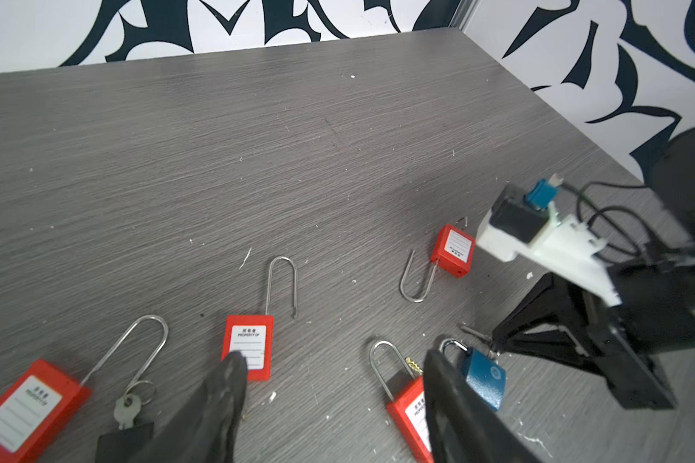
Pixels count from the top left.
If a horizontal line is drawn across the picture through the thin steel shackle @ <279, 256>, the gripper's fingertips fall below it.
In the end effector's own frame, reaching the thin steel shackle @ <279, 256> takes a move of 50 mm to the left, 88 mm down and 181 mm forward.
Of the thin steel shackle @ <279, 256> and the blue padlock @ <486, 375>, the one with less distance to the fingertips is the thin steel shackle.
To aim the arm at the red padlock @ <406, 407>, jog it 63 mm to the right and 152 mm down.
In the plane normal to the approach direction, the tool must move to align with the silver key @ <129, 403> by 147 mm to the left and 128 mm down.
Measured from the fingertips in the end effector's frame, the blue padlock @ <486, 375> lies 145 mm to the right, 162 mm down and 107 mm forward.
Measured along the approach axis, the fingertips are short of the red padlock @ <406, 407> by 76 mm.
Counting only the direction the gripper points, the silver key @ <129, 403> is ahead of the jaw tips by 67 mm.
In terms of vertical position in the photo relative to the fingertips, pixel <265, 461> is further down.
